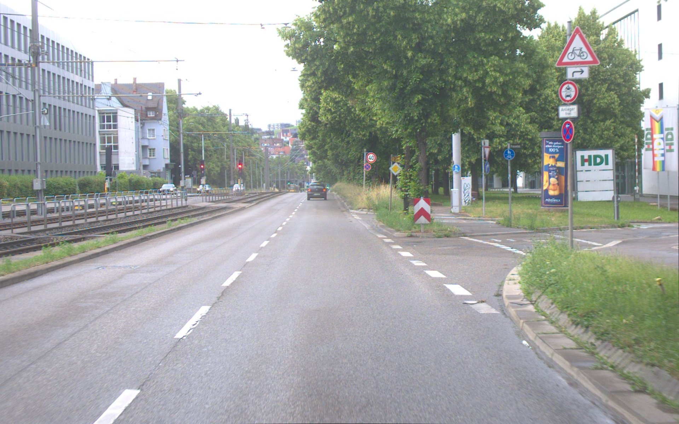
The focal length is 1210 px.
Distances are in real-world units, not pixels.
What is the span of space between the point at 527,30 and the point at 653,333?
1096 inches

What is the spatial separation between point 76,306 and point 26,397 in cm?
624

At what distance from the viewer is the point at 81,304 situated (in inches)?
608

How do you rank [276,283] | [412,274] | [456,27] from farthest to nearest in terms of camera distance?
1. [456,27]
2. [412,274]
3. [276,283]

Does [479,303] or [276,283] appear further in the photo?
[276,283]

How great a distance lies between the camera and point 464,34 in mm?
37204

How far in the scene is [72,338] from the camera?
1217 centimetres

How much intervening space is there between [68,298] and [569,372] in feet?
27.2

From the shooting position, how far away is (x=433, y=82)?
1489 inches

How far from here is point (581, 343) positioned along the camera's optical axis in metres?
11.0

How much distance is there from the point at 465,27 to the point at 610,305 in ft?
83.9

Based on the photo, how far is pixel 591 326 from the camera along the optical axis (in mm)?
11359

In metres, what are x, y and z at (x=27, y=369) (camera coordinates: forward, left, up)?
(10.22, 2.62, -1.35)

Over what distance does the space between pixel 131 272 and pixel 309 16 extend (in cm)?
2024

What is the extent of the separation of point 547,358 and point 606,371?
1.69 m

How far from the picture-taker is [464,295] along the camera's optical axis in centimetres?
1695

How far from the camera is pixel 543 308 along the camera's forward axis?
1393 centimetres

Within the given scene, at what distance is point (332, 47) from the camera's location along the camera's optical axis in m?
39.0

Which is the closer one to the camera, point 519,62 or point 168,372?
point 168,372

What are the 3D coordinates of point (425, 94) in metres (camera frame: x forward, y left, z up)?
(37.61, -2.74, 3.49)

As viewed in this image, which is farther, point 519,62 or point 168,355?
point 519,62

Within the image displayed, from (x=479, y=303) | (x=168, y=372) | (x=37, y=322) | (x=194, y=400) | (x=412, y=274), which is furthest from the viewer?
(x=412, y=274)

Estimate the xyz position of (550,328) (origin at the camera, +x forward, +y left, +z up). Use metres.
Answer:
(12.28, -2.16, -1.22)
